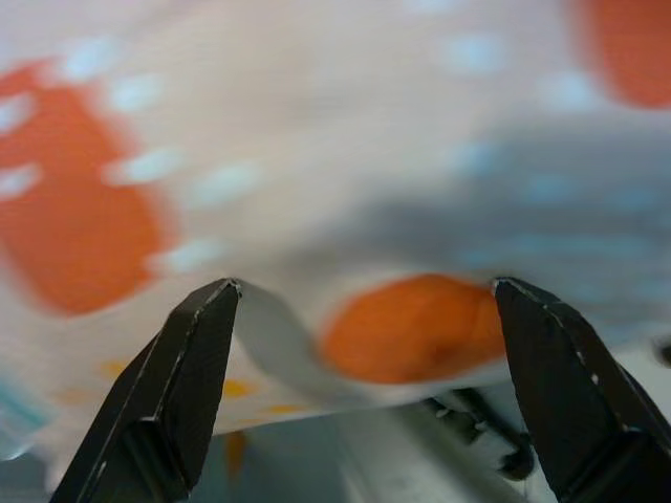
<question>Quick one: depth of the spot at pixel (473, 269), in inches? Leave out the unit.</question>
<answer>4</answer>
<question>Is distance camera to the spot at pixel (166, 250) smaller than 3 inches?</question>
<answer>No.</answer>
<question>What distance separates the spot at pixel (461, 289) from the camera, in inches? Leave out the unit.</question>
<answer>4</answer>
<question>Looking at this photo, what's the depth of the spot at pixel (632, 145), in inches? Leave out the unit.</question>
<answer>4</answer>
